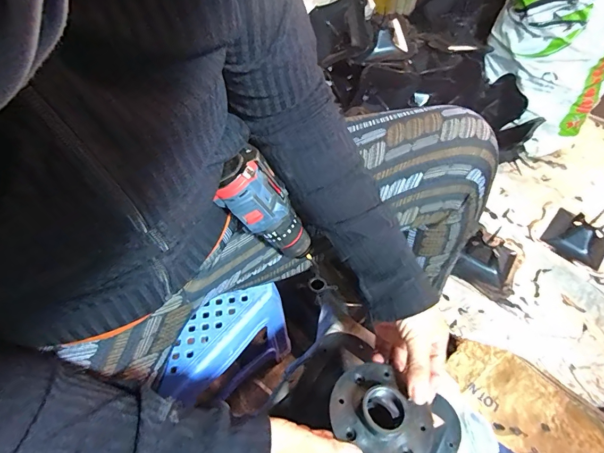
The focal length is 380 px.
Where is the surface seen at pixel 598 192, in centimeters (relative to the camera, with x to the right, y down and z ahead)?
(84.6, -10.1, 111.9)

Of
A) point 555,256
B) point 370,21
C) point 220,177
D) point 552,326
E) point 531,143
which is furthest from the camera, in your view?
point 531,143

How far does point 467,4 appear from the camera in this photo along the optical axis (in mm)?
1293

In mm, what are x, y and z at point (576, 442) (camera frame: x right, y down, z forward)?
(479, 379, 694)

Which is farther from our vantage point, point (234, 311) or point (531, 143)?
point (531, 143)

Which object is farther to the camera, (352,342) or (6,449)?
(352,342)

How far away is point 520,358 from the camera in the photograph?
728 mm

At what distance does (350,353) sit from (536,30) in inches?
41.24

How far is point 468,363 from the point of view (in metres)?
0.689

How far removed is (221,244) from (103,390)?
0.169 metres

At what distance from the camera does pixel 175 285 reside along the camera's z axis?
1.171 ft

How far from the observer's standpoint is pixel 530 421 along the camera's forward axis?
0.701 meters

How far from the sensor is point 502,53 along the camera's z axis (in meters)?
1.138

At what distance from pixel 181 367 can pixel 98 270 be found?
0.830 feet

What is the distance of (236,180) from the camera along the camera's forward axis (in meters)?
0.359

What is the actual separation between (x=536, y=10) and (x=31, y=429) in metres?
1.305

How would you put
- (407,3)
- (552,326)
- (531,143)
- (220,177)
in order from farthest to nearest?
(407,3) → (531,143) → (552,326) → (220,177)

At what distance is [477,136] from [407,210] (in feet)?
0.372

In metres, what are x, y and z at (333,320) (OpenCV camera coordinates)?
(0.041, 0.128, 0.524)

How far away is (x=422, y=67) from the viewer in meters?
1.153

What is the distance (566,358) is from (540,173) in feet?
1.901

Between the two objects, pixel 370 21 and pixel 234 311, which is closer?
pixel 234 311

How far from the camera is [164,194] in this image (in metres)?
0.239
